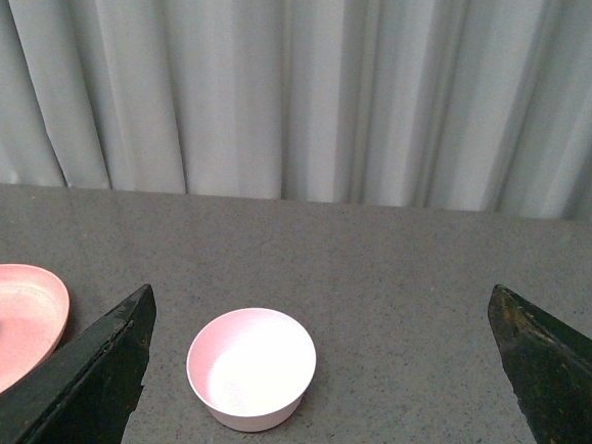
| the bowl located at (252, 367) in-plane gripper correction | Left 3.9 cm / down 29.1 cm. |
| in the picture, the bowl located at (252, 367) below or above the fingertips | Below. |
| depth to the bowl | 42.4 cm. |
